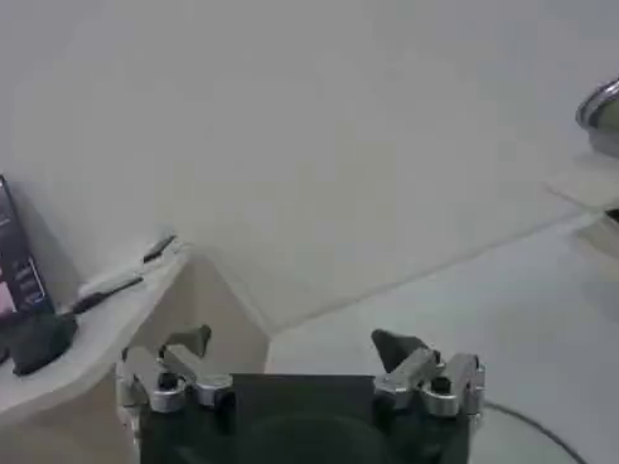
Between the spot at pixel 497,382 and the spot at pixel 470,67, which is at greater depth? Format: JSON -> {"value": "spot at pixel 470,67"}
What's the camera-distance offset of the spot at pixel 288,158 beyond the spot at pixel 590,102 (inches)? Format: JSON -> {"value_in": 10.5}
The spot at pixel 66,196 is how far from the camera (inches)? Format: JSON -> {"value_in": 26.7}
What distance separates the spot at pixel 359,289 from the spot at pixel 66,196 (inches)? Format: JSON -> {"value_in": 20.8}
Let me know the depth of the spot at pixel 359,289. (Unit: inches) Format: JSON -> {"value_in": 28.0}
The spot at pixel 421,159 closer than 20 in to the lens? Format: JSON -> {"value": false}
